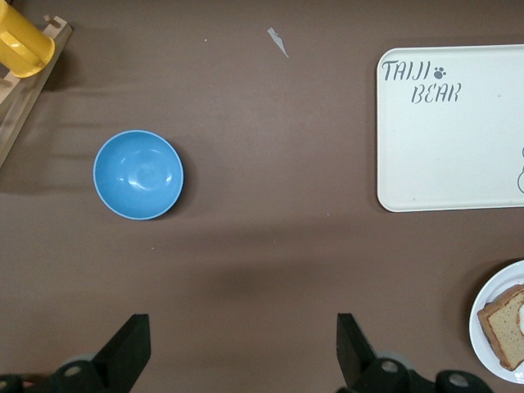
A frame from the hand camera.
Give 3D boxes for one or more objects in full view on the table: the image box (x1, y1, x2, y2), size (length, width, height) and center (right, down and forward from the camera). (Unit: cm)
blue bowl: [93, 130, 183, 220], [13.3, 12.8, 4.5], [-18.9, -3.3, 50.1] cm

